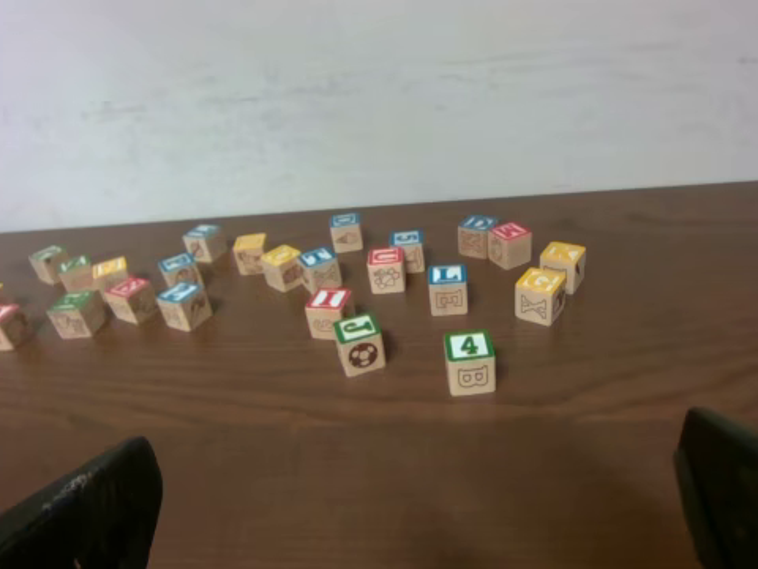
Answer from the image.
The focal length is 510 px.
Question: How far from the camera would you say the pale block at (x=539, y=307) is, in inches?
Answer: 15.3 in

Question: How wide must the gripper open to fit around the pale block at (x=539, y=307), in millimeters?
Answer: 36 mm

